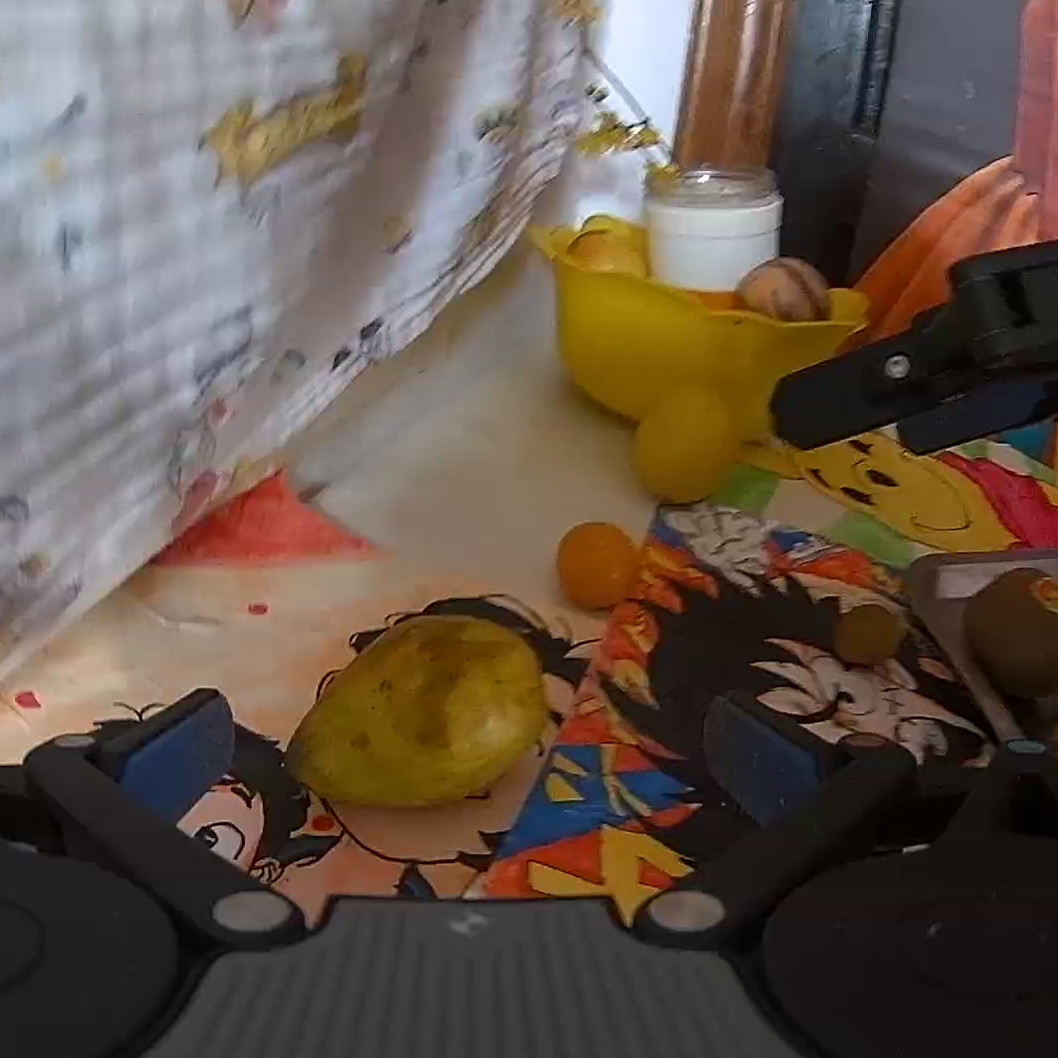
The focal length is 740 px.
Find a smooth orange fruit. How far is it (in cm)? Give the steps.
Pixel: (598, 560)
Edge pixels: (597, 523), (597, 608)
Span in the image = 608 − 523 = 85 px
Actual span ≈ 3.3 cm
Depth = focal length × actual span ÷ span in the image = 740 × 3.3 ÷ 85 = 28.7 cm
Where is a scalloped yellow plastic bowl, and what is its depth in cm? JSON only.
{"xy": [631, 339], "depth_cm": 38.6}
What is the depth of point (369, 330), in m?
0.29
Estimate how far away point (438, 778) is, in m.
0.18
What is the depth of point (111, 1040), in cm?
4.1
